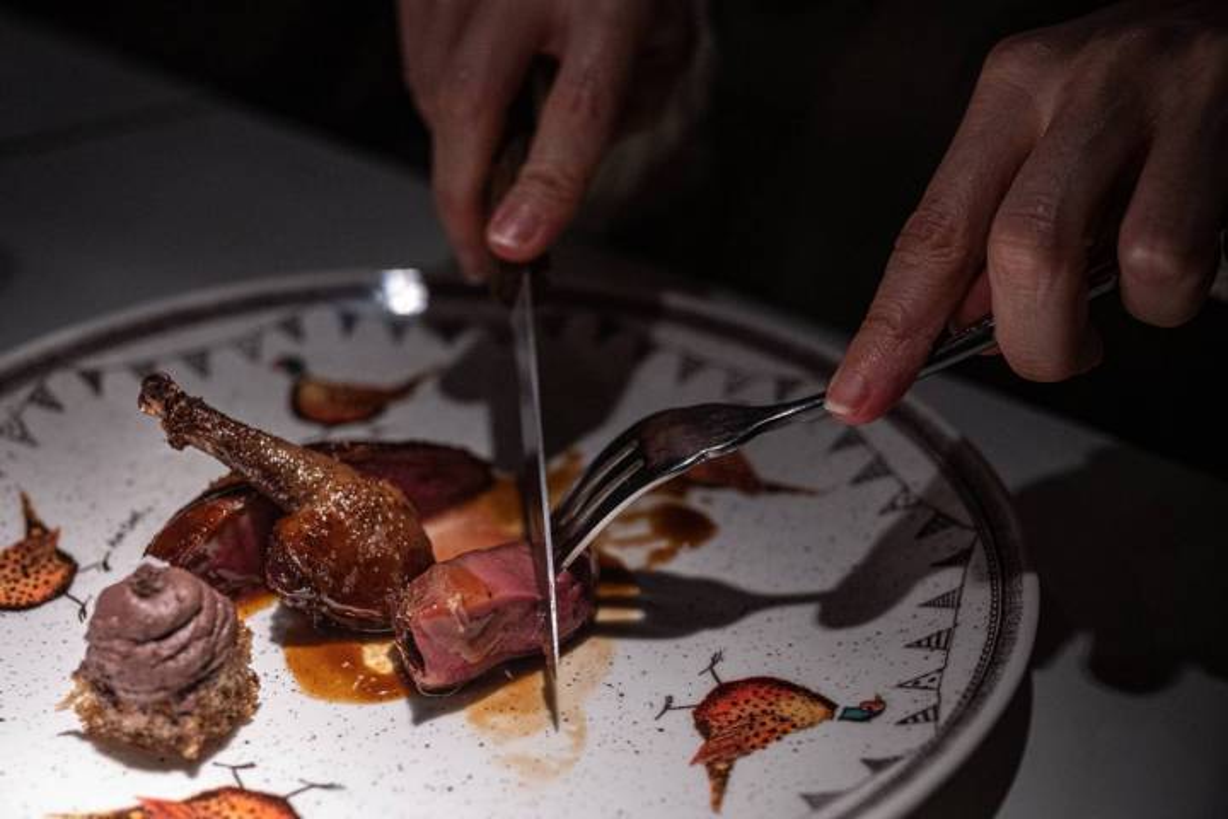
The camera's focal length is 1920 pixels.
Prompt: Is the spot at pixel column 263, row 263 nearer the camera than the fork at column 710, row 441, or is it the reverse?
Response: That's the fork at column 710, row 441.

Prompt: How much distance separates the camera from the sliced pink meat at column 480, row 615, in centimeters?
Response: Looks like 45.6 centimeters.

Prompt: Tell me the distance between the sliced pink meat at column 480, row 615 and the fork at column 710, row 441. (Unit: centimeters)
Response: It comes to 7.0 centimeters.

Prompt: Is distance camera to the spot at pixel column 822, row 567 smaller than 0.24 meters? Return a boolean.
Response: False

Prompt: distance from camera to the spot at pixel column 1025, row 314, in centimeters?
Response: Its depth is about 43.4 centimeters.

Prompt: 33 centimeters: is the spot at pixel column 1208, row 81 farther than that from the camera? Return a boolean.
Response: True

